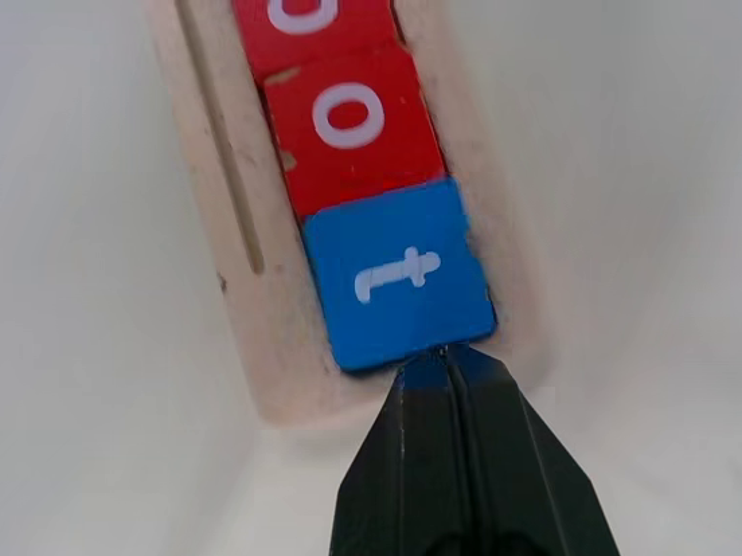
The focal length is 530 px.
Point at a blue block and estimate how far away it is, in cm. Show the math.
Pixel: (401, 281)
Edge pixels: (378, 196), (418, 351)
Span in pixels = √((418 − 378)² + (351 − 196)²) = 160 px
True span ≈ 3.2 cm
Distance = focal length × true span ÷ span in pixels = 530 × 3.2 ÷ 160 = 10.6 cm
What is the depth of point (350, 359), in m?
0.100
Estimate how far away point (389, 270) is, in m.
0.102
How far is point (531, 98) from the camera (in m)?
0.118
